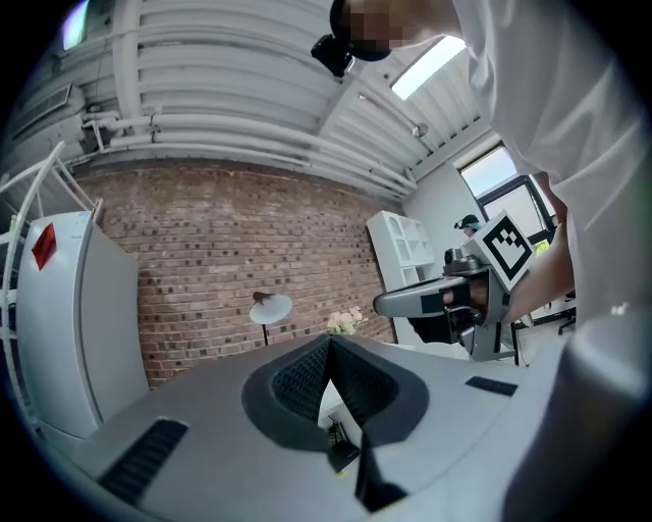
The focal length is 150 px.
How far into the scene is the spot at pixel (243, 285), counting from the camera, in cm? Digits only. 99.1
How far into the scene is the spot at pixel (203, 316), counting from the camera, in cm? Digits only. 78.4
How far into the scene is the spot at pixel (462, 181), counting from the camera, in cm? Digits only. 184.7
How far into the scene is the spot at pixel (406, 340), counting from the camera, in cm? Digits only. 149.5
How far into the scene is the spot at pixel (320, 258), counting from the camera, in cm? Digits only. 141.2
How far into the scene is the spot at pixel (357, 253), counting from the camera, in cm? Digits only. 169.5
